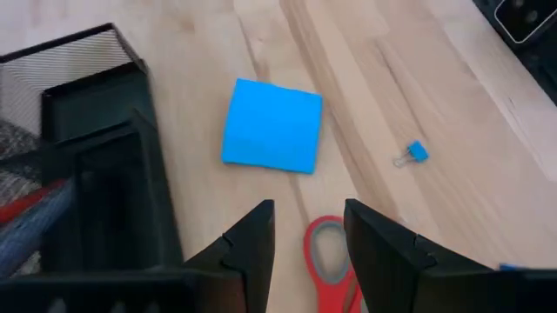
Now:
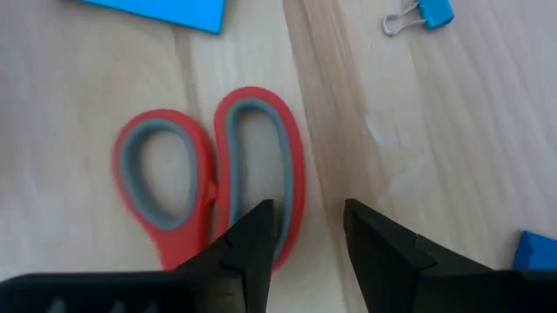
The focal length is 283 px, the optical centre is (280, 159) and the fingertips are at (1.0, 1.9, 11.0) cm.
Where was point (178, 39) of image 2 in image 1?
[291, 179]
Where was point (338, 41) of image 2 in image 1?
[373, 172]
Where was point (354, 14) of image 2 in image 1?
[377, 157]
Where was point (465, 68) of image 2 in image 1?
[442, 180]
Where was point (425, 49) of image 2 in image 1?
[419, 173]
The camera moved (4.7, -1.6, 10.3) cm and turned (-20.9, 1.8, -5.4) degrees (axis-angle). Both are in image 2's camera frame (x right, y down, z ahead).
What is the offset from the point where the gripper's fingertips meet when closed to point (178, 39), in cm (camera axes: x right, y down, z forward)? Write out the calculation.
Match in image 1: (291, 179)
Lens distortion: small
Without the rotation = (291, 179) rotated by (20.9, -1.8, 5.4) degrees = (285, 74)
Parallax in x = 285 - 178 = 107 px
Pixels from centre = 285 - 280 = 5 px
Depth = (focal length * move right - pixels from centre * move ahead) / parallax = (283 * 4.7 - 5 * 10.3) / 107 = (1330.1 - 51.5) / 107 = 1278.6 / 107 = 11.9 cm
Right of the camera = (x - centre x) * depth / focal length = (178 - 280) * 11.9 / 283 = -4.3 cm
Down from the camera = (y - centre y) * depth / focal length = (39 - 159) * 11.9 / 283 = -5.0 cm
From the fingertips = (right, down, depth) - fingertips = (-4.3, -5.0, 11.9) - (1.0, 1.9, 11.0) = (-5.3, -6.9, 0.9) cm
Is that point where the fingertips would close? no
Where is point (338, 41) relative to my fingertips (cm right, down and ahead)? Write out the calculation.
Match in image 1: (373, 172)
Lens distortion: small
Without the rotation = (373, 172) rotated by (20.9, -1.8, 5.4) degrees = (371, 75)
Parallax in y = 75 - 41 = 34 px
Pixels from centre = 75 - 159 = -84 px
Depth = (focal length * move down - pixels from centre * move ahead) / parallax = (283 * (-1.6) - (-84) * 10.3) / 34 = (-452.8 - (-865.2)) / 34 = 412.4 / 34 = 12.1 cm
Right of the camera = (x - centre x) * depth / focal length = (338 - 280) * 12.1 / 283 = 2.5 cm
Down from the camera = (y - centre y) * depth / focal length = (41 - 159) * 12.1 / 283 = -5.0 cm
From the fingertips = (right, down, depth) - fingertips = (2.5, -5.0, 12.1) - (1.0, 1.9, 11.0) = (1.5, -6.9, 1.1) cm
Is that point where the fingertips would close? no
